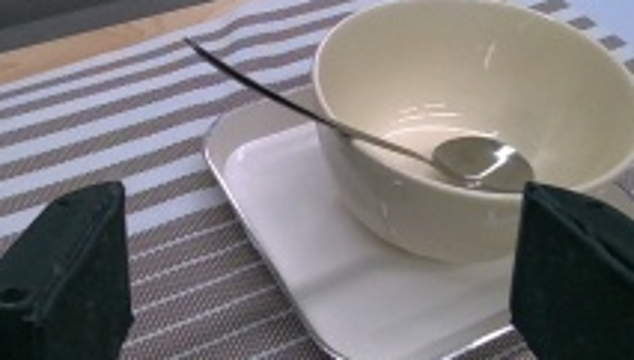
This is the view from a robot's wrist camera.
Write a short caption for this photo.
A cream bowl with a metal spoon in it sits on a white tray over a striped mat.
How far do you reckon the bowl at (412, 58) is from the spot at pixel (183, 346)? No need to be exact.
16 cm
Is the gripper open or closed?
The gripper is open, with a wide gap between its two dark fingers.
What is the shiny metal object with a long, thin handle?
A spoon
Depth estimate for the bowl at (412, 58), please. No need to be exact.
Depth: 29 cm.
